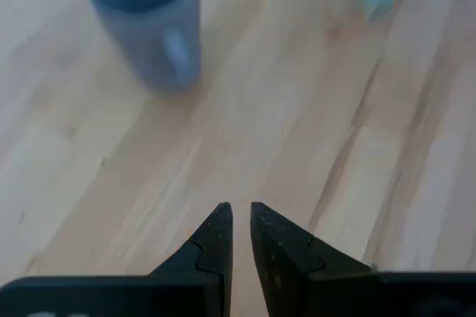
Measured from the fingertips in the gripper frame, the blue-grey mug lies five centimetres to the left, eight centimetres up and thirteen centimetres forward.
